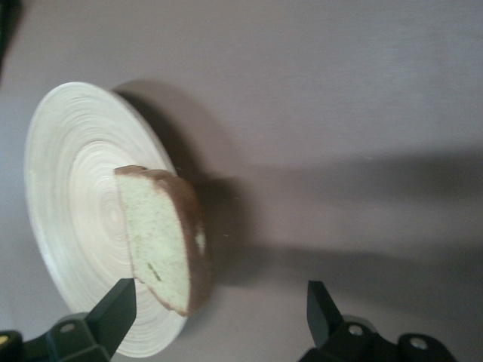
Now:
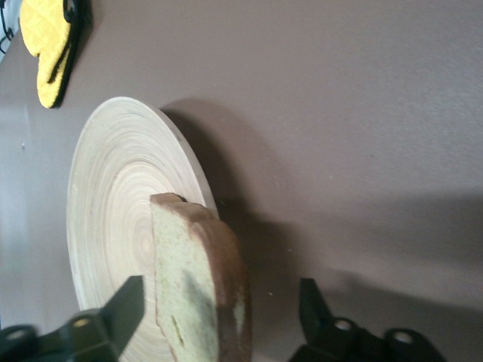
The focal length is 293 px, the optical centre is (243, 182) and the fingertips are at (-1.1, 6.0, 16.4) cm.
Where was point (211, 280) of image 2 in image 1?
[178, 219]
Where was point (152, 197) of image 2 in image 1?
[116, 170]
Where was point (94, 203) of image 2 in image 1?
[56, 185]
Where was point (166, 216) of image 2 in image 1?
[133, 182]
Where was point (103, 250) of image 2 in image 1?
[71, 228]
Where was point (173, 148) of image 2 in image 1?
[130, 125]
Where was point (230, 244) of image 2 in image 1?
[188, 192]
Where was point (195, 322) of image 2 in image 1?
[168, 257]
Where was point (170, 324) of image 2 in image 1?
[146, 270]
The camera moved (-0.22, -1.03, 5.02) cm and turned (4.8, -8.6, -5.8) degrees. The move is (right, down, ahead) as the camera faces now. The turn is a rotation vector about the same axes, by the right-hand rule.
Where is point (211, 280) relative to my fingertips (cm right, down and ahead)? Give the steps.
Same point in image 1: (178, 219)
Lens distortion: small
Corrected for the turn = (178, 219) rotated by (-4.8, 8.6, 5.8) degrees = (218, 239)
Shift in y = 239 - 280 = -41 px
Pixels from centre = 239 - 182 = 57 px
Depth = (focal length * move down - pixels from centre * move ahead) / shift = (293 * (-1.03) - 57 * 5.02) / (-41) = (-301.79 - 286.14) / (-41) = -587.93 / (-41) = 14.3 cm
Right of the camera = (x - centre x) * depth / focal length = (211 - 243) * 14.3 / 293 = -1.6 cm
Down from the camera = (y - centre y) * depth / focal length = (280 - 182) * 14.3 / 293 = 4.8 cm
From the fingertips = (right, down, depth) - fingertips = (-1.6, 4.8, 14.3) - (-1.1, 6.0, 16.4) = (-0.5, -1.2, -2.1) cm
Between the fingers? maybe
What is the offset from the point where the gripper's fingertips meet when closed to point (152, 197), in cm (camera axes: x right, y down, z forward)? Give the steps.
Same point in image 1: (116, 170)
Lens distortion: small, but the parallax is too slight for a reliable depth
Depth by eye ~ 23.6 cm
Right of the camera = (x - centre x) * depth / focal length = (152 - 243) * 23.6 / 293 = -7.3 cm
Down from the camera = (y - centre y) * depth / focal length = (197 - 182) * 23.6 / 293 = 1.2 cm
From the fingertips = (right, down, depth) - fingertips = (-7.3, 1.2, 23.6) - (-1.1, 6.0, 16.4) = (-6.2, -4.8, 7.2) cm
Between the fingers? no
